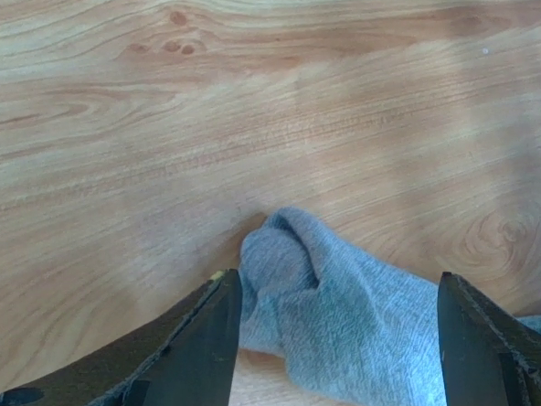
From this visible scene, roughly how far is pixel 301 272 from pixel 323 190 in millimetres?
41

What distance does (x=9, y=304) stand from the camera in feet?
0.582

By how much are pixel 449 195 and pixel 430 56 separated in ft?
0.203

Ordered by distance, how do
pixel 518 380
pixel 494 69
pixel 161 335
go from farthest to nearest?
pixel 494 69, pixel 161 335, pixel 518 380

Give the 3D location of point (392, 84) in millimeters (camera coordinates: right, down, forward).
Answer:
(52, -49, 245)

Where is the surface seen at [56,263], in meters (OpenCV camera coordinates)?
(-0.063, 0.018, 0.184)

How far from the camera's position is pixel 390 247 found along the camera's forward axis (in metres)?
0.234

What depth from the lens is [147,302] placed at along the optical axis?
0.632ft

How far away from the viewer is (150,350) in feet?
0.315

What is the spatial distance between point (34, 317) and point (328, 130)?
4.72 inches

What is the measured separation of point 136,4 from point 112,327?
106mm

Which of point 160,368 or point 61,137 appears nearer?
point 160,368

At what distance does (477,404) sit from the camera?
102mm

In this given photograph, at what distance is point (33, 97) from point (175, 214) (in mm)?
55

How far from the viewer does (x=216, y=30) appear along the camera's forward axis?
21.6cm

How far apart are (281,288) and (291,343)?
1.8cm

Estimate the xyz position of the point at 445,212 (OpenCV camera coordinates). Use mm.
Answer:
(75, 4, 248)

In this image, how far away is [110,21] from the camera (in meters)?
0.200

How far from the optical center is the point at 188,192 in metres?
0.203

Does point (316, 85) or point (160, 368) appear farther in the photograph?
point (316, 85)

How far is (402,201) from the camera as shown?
239mm

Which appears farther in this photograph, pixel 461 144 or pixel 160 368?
pixel 461 144

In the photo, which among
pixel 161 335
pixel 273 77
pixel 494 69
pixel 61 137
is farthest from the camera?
pixel 494 69
